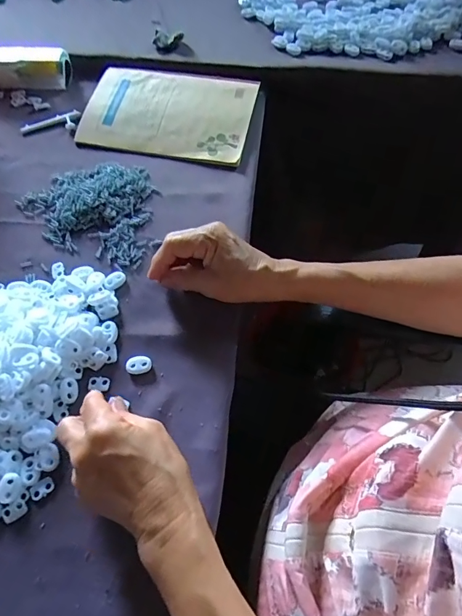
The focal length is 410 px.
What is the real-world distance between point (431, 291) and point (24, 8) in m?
0.747

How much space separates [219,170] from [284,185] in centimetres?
33.6

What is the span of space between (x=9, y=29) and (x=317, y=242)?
67.6cm

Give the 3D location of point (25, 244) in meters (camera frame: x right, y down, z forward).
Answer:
(-0.222, -0.068, 0.447)

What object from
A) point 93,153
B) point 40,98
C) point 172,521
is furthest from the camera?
point 40,98

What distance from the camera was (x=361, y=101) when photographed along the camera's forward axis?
58.3 cm

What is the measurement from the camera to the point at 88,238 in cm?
44.6

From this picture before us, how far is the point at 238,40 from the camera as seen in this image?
593 millimetres

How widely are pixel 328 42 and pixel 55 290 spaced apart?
0.489 metres

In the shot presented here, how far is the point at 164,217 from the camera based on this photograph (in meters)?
0.463

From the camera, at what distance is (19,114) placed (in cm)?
54.9

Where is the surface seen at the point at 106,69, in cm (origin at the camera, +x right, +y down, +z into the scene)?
(-17.0, -32.7, 56.7)

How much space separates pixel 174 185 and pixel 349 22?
0.361 m

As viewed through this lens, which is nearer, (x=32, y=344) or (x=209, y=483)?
(x=209, y=483)

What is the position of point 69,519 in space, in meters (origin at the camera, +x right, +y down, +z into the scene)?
(-0.125, 0.164, 0.321)

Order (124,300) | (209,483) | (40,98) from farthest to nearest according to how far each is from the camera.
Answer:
(40,98), (124,300), (209,483)

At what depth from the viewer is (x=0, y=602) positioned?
0.296 m

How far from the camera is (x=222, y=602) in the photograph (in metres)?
0.244

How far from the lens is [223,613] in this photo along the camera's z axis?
0.786 feet

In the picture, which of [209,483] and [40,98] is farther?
[40,98]

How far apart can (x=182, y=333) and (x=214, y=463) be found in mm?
122

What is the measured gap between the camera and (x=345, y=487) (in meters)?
0.288

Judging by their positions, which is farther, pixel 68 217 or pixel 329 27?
pixel 329 27
